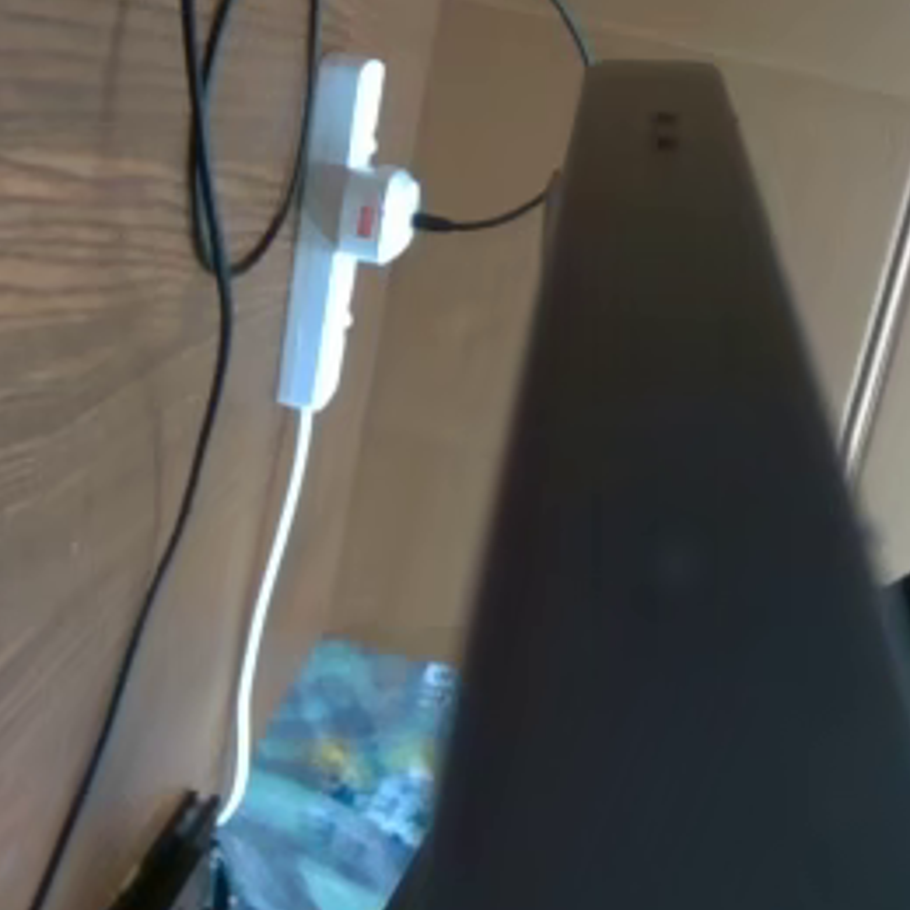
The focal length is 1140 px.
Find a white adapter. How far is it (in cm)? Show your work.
Location: (362, 201)
Edges: (329, 397), (380, 61)
Apparent size = √((380 − 329)² + (397 − 61)²) = 340 px
Physical size ≈ 20.2 cm
Depth = focal length × physical size ÷ apparent size = 1140 × 20.2 ÷ 340 = 67.7 cm
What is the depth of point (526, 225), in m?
1.012
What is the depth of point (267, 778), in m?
1.126
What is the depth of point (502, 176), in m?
1.004
